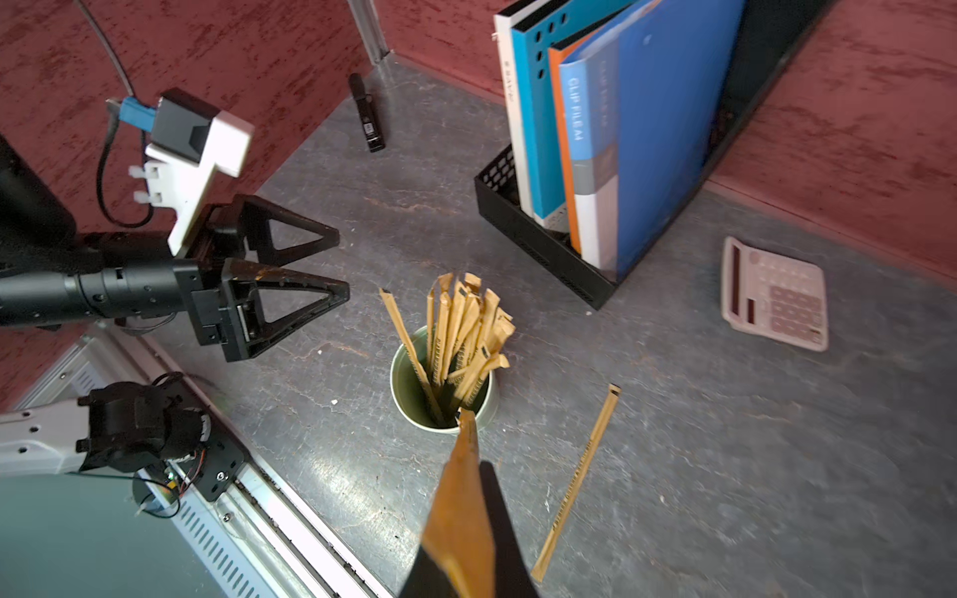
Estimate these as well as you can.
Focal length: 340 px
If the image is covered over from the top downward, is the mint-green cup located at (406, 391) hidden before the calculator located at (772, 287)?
no
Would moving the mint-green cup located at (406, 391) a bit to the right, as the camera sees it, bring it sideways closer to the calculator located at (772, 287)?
yes
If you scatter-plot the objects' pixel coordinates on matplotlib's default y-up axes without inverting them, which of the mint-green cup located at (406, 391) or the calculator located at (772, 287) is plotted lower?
the calculator
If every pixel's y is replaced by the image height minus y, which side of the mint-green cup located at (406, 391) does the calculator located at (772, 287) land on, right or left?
right
